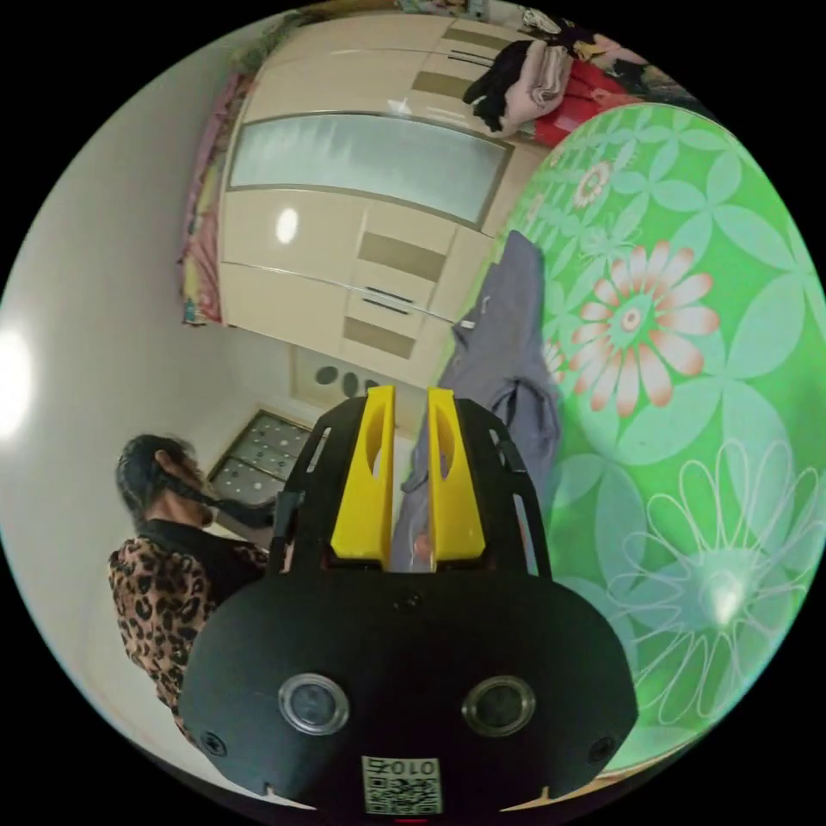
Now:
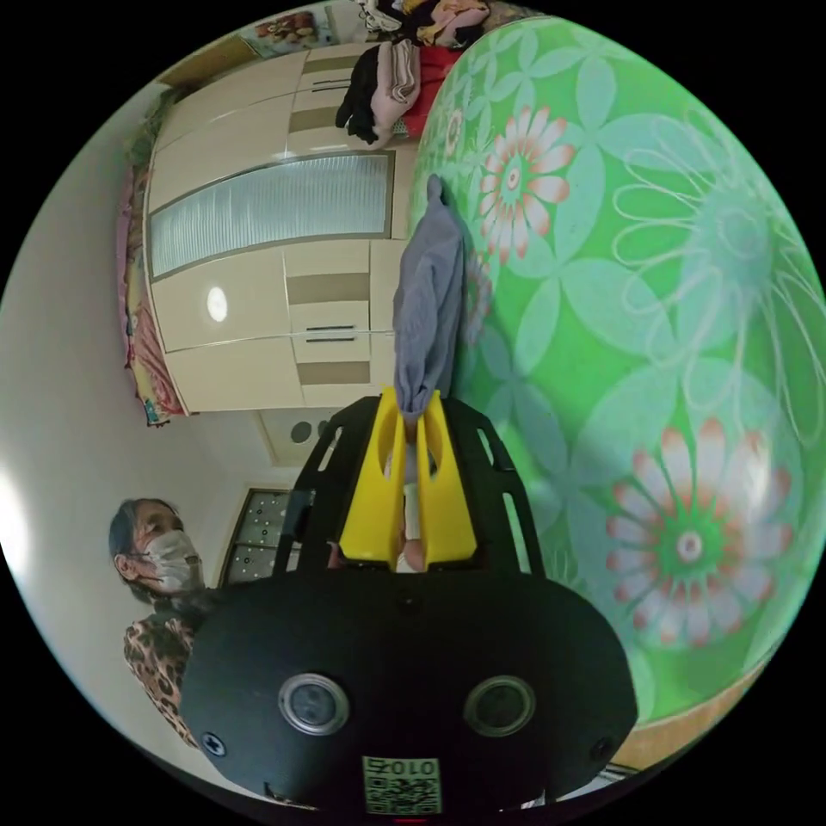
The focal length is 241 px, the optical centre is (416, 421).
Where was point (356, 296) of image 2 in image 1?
[425, 274]
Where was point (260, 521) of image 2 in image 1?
[259, 443]
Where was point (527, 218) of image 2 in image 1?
[619, 382]
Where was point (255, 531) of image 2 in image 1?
[252, 450]
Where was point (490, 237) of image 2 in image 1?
[578, 352]
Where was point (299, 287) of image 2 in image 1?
[373, 245]
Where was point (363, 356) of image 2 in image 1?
[411, 333]
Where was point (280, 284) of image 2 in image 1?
[355, 235]
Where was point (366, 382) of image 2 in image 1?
[405, 358]
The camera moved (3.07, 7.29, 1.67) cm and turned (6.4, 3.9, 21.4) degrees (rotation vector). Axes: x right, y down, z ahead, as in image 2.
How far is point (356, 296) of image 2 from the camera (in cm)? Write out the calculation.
Match in image 1: (425, 274)
Lens distortion: too large to triangulate
Estimated depth ≈ 106.0 cm
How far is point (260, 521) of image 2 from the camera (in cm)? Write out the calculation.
Match in image 1: (259, 443)
Lens distortion: too large to triangulate
Estimated depth ≈ 214.7 cm
